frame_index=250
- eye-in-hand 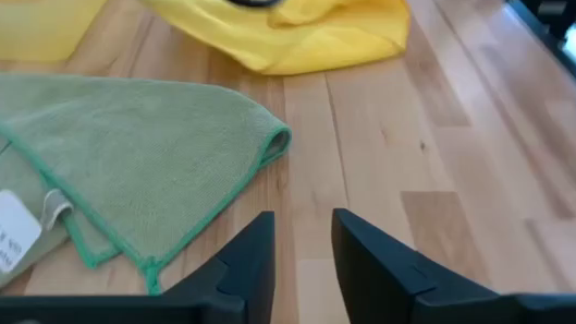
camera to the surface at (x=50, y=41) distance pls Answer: 0.346 m
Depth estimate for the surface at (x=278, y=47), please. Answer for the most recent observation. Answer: 0.375 m
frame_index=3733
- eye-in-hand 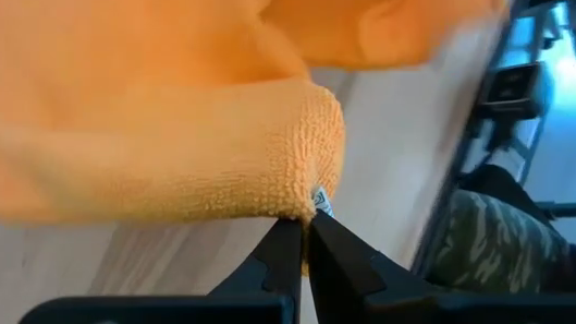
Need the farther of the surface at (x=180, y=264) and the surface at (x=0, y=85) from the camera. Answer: the surface at (x=180, y=264)
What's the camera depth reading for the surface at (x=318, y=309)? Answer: 0.090 m
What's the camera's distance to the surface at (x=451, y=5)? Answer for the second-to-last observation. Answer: 0.508 m
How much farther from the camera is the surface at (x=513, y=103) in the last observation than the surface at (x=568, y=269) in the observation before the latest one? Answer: 0.073 m
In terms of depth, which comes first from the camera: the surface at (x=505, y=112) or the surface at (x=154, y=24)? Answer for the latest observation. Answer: the surface at (x=154, y=24)
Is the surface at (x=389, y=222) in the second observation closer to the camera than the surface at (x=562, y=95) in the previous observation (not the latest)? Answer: yes
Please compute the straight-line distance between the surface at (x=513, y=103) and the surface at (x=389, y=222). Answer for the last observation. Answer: 0.160 m
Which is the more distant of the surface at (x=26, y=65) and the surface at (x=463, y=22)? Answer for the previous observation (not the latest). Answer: the surface at (x=463, y=22)
